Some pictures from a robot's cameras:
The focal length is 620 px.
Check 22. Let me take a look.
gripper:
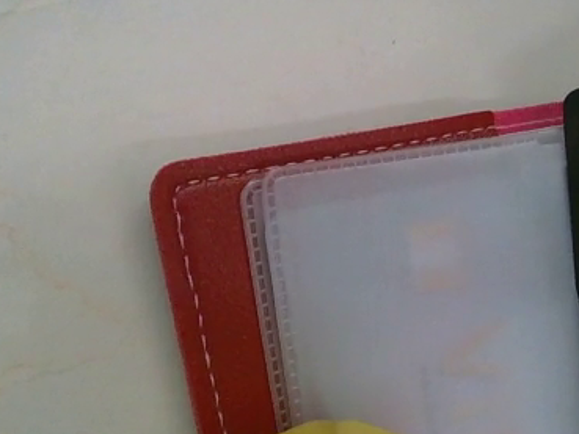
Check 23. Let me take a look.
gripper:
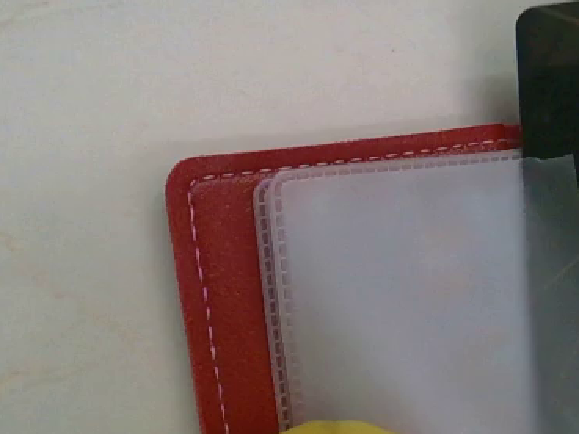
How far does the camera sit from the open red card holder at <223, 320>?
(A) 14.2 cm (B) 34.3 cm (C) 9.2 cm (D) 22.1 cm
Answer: C
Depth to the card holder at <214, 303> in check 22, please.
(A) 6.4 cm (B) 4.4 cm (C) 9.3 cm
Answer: C
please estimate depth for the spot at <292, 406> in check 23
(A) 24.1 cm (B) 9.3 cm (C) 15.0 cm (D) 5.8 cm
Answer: B
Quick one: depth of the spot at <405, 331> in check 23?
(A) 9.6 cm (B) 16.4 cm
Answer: A
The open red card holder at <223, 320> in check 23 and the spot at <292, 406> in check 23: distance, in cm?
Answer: 1.7 cm
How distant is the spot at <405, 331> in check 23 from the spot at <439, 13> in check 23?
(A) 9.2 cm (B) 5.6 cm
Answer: B
